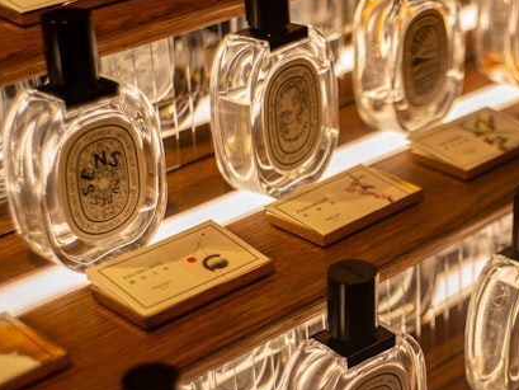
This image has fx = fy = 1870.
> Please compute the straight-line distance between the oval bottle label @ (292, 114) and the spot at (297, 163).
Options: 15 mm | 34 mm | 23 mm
34 mm
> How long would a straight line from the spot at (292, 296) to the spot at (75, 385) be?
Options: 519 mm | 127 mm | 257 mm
127 mm
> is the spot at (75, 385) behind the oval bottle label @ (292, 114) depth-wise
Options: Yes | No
No
